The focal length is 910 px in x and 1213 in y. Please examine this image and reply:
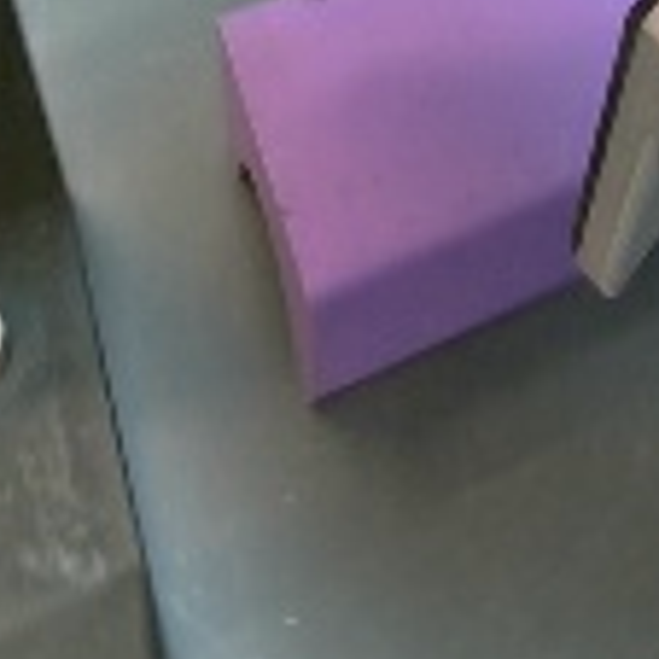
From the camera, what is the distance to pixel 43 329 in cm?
19.9

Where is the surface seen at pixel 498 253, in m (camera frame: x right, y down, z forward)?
(0.035, -0.012, 0.186)

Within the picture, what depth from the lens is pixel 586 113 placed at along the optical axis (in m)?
0.186

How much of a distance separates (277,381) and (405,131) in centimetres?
5.1

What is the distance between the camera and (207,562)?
0.188 metres

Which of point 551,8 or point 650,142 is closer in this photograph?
point 650,142

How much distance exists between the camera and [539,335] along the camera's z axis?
0.207 m

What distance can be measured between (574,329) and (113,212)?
110 millimetres

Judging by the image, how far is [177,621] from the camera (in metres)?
0.184

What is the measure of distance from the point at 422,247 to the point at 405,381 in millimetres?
34

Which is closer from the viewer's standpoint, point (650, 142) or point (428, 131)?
point (650, 142)

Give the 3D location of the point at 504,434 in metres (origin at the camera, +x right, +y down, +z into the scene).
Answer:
(0.038, 0.016, 0.198)

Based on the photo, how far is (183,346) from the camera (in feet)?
0.674

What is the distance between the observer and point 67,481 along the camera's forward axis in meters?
0.186

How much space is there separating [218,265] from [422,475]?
0.196ft

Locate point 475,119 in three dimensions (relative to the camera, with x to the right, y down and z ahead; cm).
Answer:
(3.0, -3.3, 18.5)

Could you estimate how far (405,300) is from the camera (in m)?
0.184

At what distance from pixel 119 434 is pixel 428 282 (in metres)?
0.069

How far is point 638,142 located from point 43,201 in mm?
141

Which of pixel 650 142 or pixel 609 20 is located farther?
pixel 609 20

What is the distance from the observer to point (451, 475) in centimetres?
19.5
